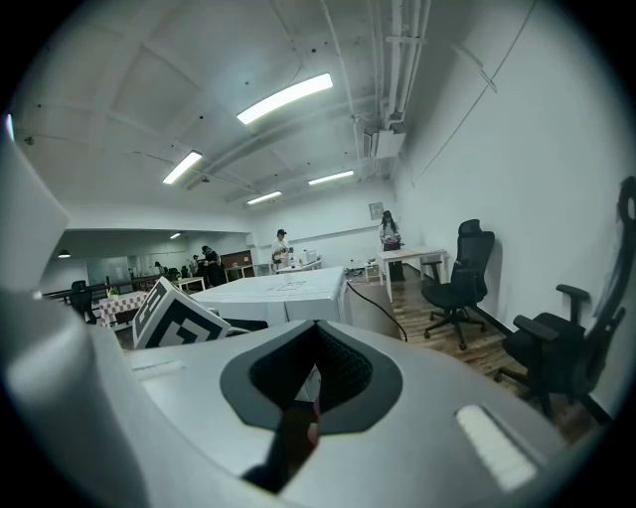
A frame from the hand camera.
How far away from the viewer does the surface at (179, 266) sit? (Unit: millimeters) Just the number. 4717
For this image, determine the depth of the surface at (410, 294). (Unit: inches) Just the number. 95
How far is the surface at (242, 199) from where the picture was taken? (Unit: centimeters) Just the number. 521
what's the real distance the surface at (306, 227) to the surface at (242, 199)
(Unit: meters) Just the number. 2.67
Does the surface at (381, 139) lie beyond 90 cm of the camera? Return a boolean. true
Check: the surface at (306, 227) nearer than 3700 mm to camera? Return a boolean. false
